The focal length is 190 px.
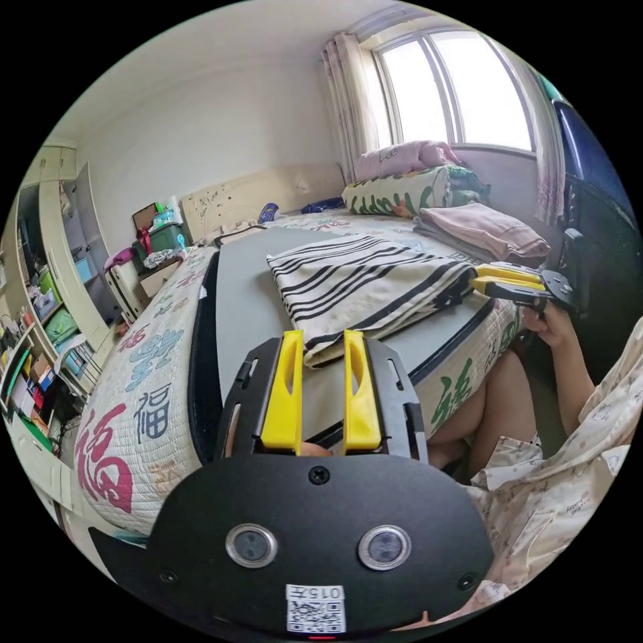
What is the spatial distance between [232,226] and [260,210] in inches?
16.51

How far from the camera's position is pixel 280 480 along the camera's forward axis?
0.04 m

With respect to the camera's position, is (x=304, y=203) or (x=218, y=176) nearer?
(x=218, y=176)

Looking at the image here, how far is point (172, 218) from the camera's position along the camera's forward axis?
139.8 cm

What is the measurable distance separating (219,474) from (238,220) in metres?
2.41

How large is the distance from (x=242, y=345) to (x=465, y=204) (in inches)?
47.40

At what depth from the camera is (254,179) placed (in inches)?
67.56

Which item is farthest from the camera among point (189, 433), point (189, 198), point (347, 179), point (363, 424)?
point (347, 179)

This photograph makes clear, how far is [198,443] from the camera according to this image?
0.15 metres

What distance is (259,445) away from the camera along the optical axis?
2.39 inches

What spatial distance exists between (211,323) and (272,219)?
201.7 cm

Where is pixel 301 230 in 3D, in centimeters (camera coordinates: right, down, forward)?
(-12.0, -51.1, 90.9)

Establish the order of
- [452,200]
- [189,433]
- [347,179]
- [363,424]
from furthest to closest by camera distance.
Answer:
[347,179] > [452,200] > [189,433] > [363,424]

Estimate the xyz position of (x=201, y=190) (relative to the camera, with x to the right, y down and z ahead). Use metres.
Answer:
(-1.393, -1.559, 1.514)

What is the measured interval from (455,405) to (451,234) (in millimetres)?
551

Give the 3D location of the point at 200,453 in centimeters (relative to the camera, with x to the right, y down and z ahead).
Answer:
(-13.0, 13.1, 14.5)

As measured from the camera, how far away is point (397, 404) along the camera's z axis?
7.3 cm

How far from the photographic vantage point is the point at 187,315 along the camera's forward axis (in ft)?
1.29

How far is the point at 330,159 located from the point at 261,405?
2.97 m

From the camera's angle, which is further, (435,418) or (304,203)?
(304,203)

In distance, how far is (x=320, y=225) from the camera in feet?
3.38

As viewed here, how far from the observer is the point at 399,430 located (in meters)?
0.06

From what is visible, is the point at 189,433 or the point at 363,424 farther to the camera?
the point at 189,433
